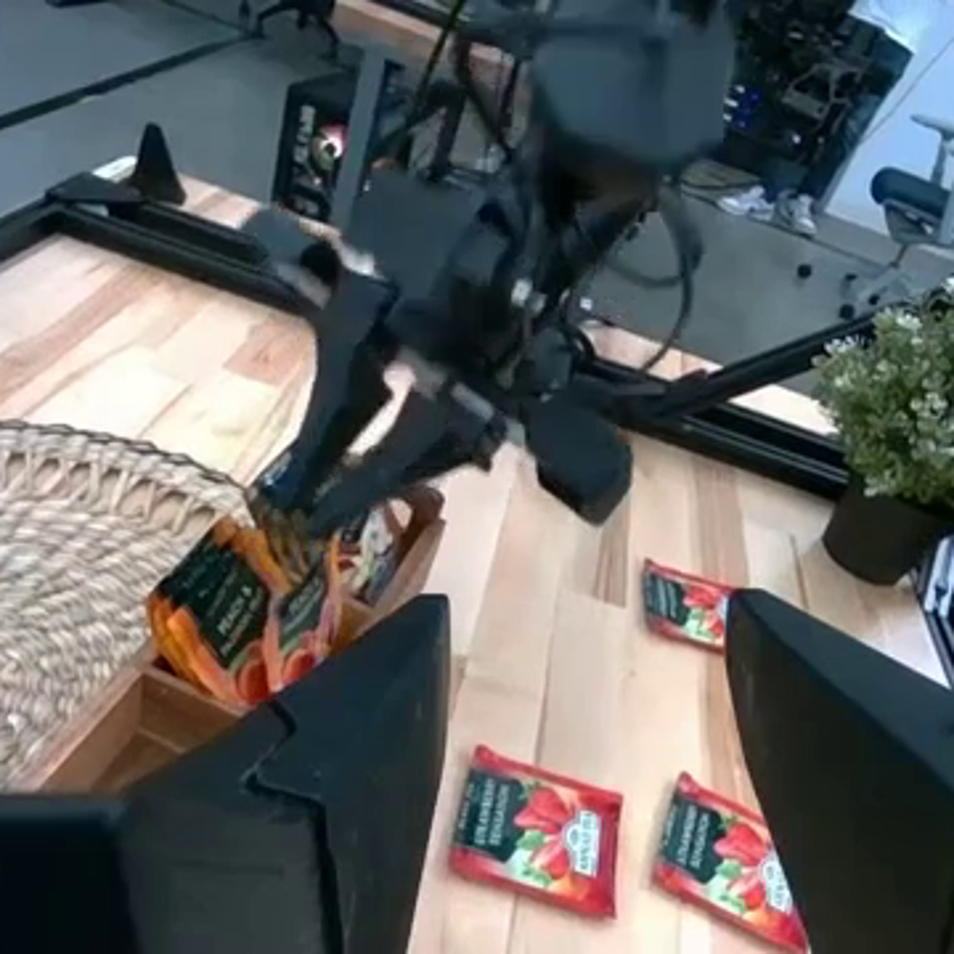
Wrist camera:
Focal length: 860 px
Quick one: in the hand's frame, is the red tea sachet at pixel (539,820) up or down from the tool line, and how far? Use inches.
9 inches down
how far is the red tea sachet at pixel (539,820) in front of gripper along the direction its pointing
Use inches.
9 inches
